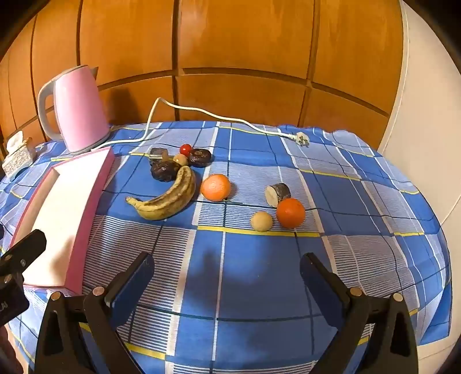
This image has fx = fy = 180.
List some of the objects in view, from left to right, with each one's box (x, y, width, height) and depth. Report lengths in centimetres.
1. blue plaid tablecloth: [0, 121, 452, 253]; 15.7 cm
2. yellow banana: [126, 166, 70, 54]; 21.2 cm
3. dark brown dried fruit: [151, 161, 30, 21]; 26.1 cm
4. small beige ball: [173, 154, 15, 12]; 29.7 cm
5. red cherry tomato: [180, 144, 12, 13]; 32.3 cm
6. dark brown dried fruit: [188, 148, 24, 19]; 30.2 cm
7. orange fruit: [201, 174, 30, 28]; 22.8 cm
8. small beige ball: [250, 211, 23, 21]; 20.8 cm
9. orange fruit: [276, 198, 29, 30]; 20.7 cm

